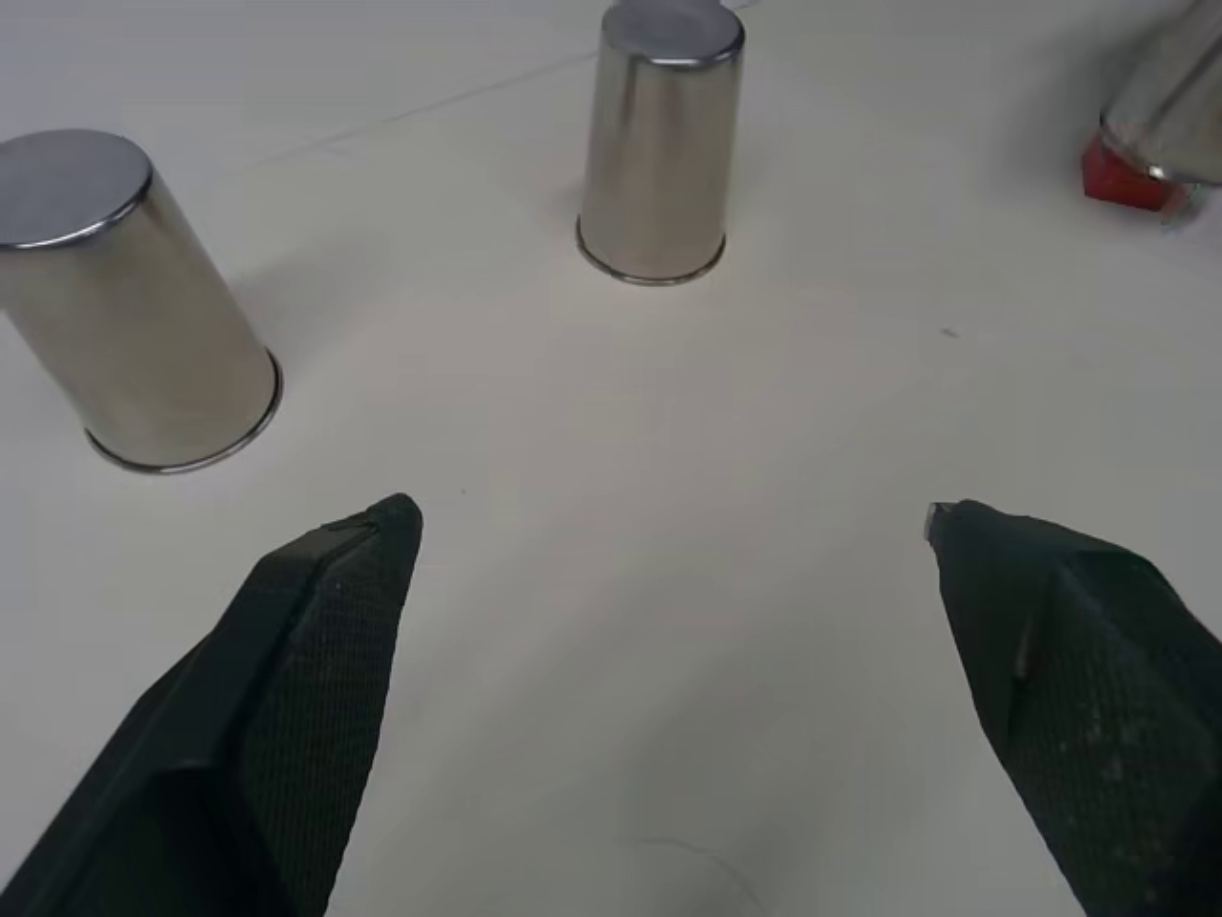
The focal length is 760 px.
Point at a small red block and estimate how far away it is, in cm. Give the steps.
Location: (1110, 180)
Edge pixels: (1082, 159), (1162, 208)
Size in pixels = √((1162 − 1082)² + (208 − 159)²) = 94 px
True size ≈ 3.8 cm
Distance = focal length × true size / size in pixels = 760 × 3.8 / 94 = 30.7 cm
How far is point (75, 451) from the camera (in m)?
0.229
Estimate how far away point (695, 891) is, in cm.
14.9
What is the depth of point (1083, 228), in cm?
30.9
